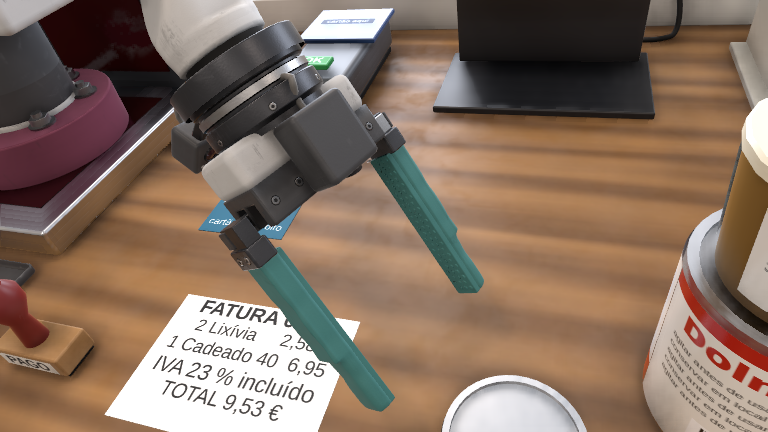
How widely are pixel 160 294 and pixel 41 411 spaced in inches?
4.38

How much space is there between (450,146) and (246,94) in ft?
1.062

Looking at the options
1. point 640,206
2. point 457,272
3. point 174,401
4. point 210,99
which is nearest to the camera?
point 210,99

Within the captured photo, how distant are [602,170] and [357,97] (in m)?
0.287

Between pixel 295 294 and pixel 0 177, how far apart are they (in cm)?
43.0

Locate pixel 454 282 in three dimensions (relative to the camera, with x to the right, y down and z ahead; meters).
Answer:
(0.043, 0.041, 0.324)

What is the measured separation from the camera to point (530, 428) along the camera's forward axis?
28.1cm

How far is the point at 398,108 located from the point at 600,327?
13.34 inches

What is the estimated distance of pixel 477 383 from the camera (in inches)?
11.86

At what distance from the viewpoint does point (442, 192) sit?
18.79 inches

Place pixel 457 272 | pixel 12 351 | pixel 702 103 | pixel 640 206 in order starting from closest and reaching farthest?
pixel 457 272, pixel 12 351, pixel 640 206, pixel 702 103

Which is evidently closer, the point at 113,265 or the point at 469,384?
the point at 469,384

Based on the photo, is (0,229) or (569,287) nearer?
(569,287)

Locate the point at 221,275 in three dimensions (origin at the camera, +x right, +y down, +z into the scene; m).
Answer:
(-0.135, 0.049, 0.438)

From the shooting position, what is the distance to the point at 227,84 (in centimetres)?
22.6

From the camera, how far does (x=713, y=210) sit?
0.415 metres

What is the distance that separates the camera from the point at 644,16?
55.0cm

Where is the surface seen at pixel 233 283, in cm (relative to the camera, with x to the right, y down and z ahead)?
(-12.2, 5.5, 42.9)

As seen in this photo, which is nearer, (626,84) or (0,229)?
(0,229)

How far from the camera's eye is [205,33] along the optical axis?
0.230m

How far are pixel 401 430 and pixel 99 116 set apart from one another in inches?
17.38

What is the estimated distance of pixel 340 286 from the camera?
1.347 ft

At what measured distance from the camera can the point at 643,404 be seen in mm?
309
